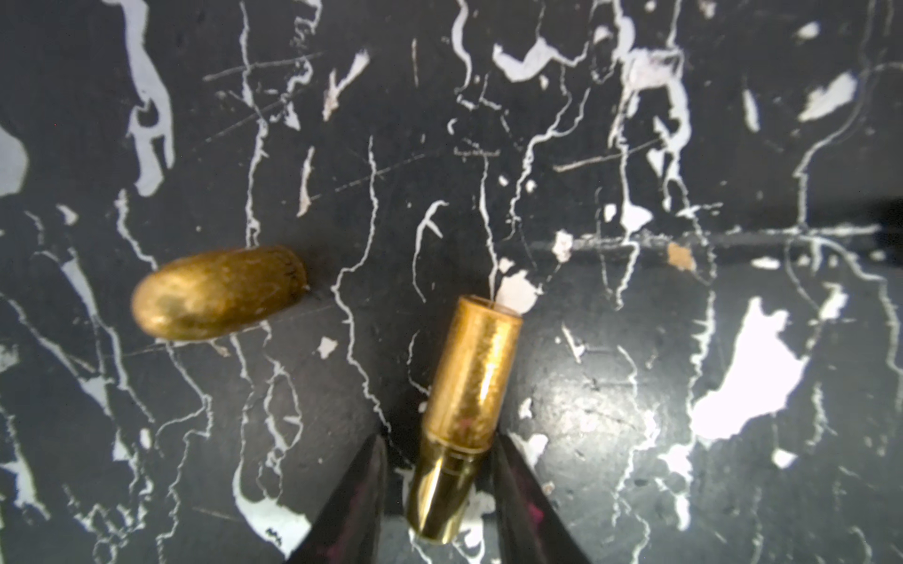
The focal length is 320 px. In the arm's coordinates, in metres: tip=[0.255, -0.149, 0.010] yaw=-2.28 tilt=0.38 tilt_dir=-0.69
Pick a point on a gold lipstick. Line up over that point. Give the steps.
Gold lipstick: pixel (464, 415)
Where the gripper would land: (442, 453)
Error right in the image ≈ 0.006 m
Error up in the image ≈ 0.019 m
Image right, in the arm's axes = (cos(yaw), sin(yaw)) = (cos(-2.28), sin(-2.28)) = (-0.651, -0.759)
Image up, in the arm's axes = (-sin(yaw), cos(yaw)) = (0.759, -0.651)
Move = error right · image right + error up · image up = 0.006 · (-0.651, -0.759) + 0.019 · (0.759, -0.651) = (0.011, -0.017) m
New position = tip + move = (0.255, -0.149) + (0.011, -0.017) = (0.266, -0.166) m
Length of the move = √(0.011² + (-0.017)²) = 0.02025 m
Already lined up (within 0.02 m)? 0.02025 ≥ 0.02, so no
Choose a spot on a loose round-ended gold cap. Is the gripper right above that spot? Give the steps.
Loose round-ended gold cap: pixel (215, 293)
Where the gripper would land: (442, 453)
Error right in the image ≈ -0.045 m
Error up in the image ≈ 0.050 m
Image right, in the arm's axes = (cos(yaw), sin(yaw)) = (cos(-2.28), sin(-2.28)) = (-0.651, -0.759)
Image up, in the arm's axes = (-sin(yaw), cos(yaw)) = (0.759, -0.651)
Move = error right · image right + error up · image up = -0.045 · (-0.651, -0.759) + 0.050 · (0.759, -0.651) = (0.067, 0.002) m
New position = tip + move = (0.255, -0.149) + (0.067, 0.002) = (0.322, -0.147) m
Length of the move = √(0.067² + 0.002²) = 0.067 m
Lined up (within 0.02 m)? 0.067 ≥ 0.02, so no
